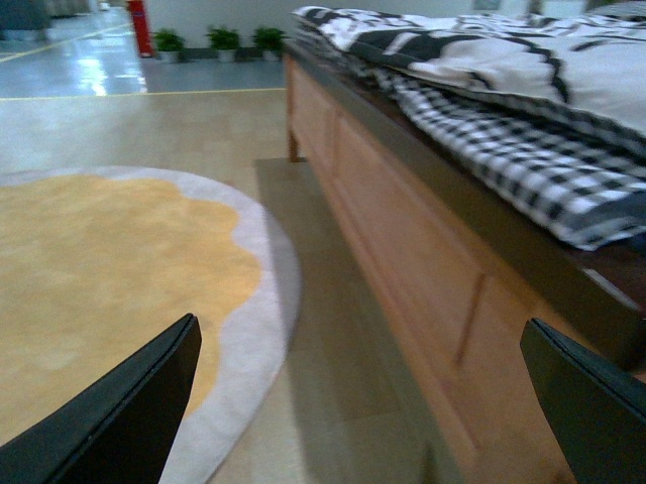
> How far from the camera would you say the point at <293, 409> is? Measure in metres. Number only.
0.642
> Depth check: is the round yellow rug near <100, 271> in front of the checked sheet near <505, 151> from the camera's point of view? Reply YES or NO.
NO
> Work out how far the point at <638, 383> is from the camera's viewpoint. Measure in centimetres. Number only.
7.6
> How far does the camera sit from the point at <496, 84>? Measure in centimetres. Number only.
34.7
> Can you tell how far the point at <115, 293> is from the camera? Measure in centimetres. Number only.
85.4
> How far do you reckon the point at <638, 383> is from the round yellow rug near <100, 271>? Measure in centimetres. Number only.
99.8
